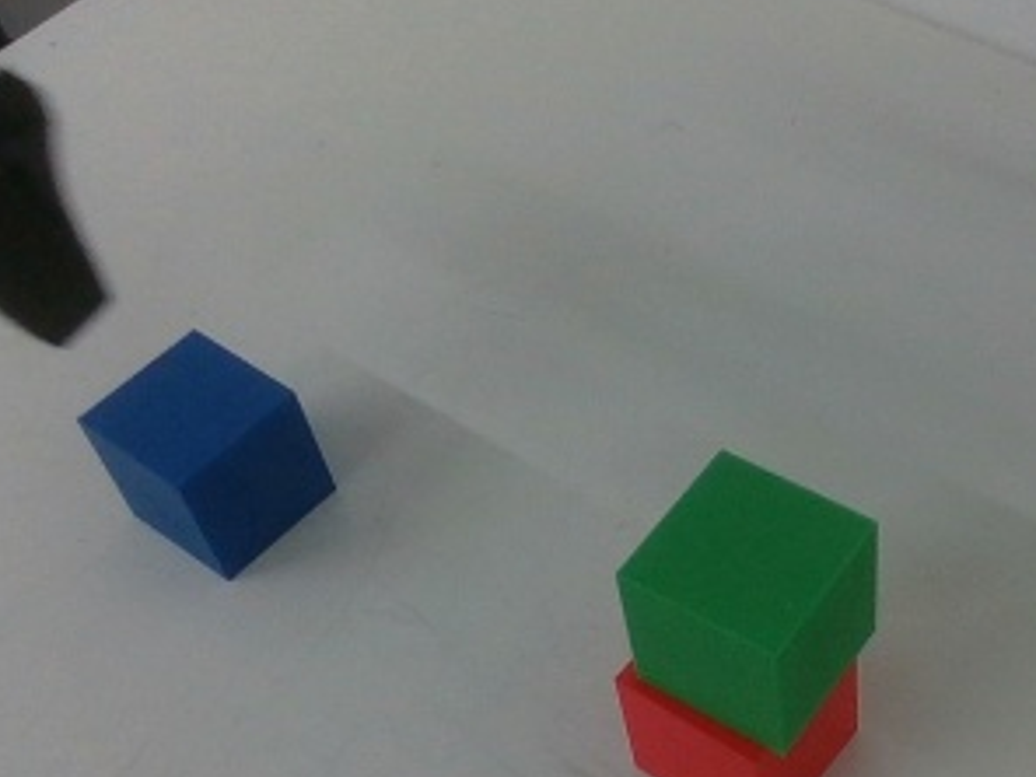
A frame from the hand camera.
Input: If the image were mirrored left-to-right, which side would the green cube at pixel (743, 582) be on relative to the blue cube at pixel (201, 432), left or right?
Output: Left
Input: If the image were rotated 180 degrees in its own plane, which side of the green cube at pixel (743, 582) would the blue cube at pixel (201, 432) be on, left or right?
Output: Right
